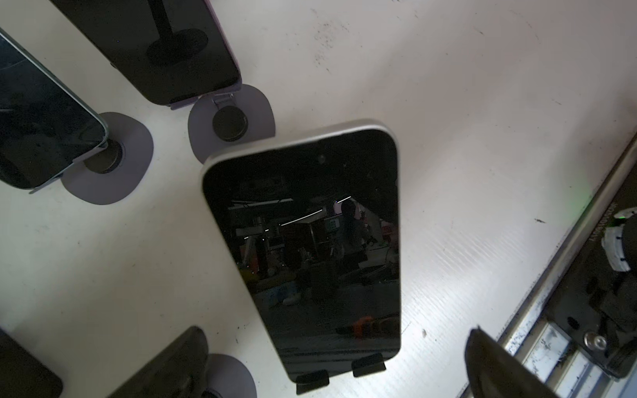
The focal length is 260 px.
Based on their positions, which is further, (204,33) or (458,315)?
(458,315)

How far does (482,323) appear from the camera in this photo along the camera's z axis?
216 millimetres

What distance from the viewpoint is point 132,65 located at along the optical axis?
6.88 inches

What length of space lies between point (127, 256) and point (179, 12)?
0.634ft

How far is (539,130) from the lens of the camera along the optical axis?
0.244 m

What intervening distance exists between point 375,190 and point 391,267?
0.139 ft

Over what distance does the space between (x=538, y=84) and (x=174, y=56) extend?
33.0 centimetres

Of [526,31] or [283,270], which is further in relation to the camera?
[526,31]

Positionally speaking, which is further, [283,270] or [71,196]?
[71,196]

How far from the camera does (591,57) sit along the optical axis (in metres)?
0.255

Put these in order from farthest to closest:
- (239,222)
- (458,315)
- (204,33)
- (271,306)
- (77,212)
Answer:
1. (77,212)
2. (458,315)
3. (204,33)
4. (271,306)
5. (239,222)

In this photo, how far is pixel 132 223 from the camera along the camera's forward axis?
9.79 inches

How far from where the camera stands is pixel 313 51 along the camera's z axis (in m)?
0.273

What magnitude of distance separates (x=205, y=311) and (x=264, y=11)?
287 millimetres

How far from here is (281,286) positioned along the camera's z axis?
0.393 feet

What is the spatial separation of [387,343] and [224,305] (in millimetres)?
142

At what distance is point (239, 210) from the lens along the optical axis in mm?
97

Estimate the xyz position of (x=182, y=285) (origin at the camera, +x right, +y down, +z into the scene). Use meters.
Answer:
(-0.116, 0.070, 0.236)

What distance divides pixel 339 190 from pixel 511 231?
0.215 m

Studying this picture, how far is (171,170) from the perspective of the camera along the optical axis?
256 millimetres

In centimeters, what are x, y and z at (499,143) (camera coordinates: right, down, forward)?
(17.8, -5.1, 24.4)

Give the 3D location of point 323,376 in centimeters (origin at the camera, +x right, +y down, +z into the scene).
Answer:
(0.4, 10.3, 16.4)

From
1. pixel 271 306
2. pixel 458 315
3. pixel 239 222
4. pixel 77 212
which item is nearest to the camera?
pixel 239 222
